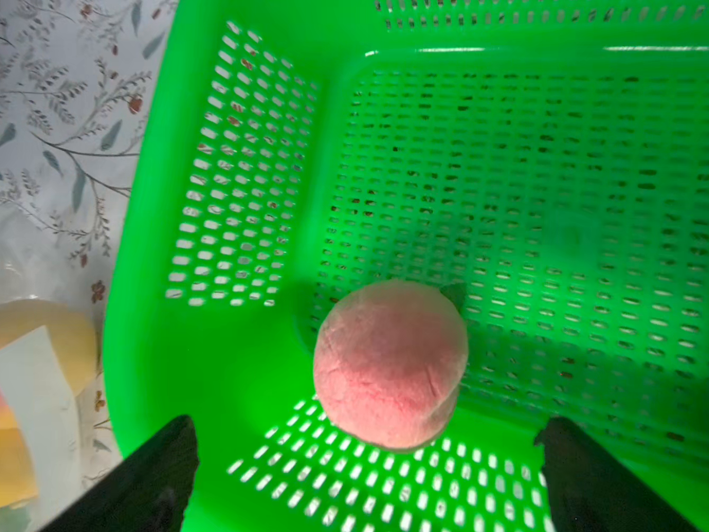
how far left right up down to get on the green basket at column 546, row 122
Jog 0.09 meters right and 0.05 meters up.
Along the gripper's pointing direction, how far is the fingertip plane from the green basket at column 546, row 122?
Roughly 0.14 meters ahead of the tips.
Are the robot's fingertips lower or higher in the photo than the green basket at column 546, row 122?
In the photo, the robot's fingertips appear lower than the green basket at column 546, row 122.
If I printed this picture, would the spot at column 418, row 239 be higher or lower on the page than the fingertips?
In the picture, the spot at column 418, row 239 appears higher than the fingertips.
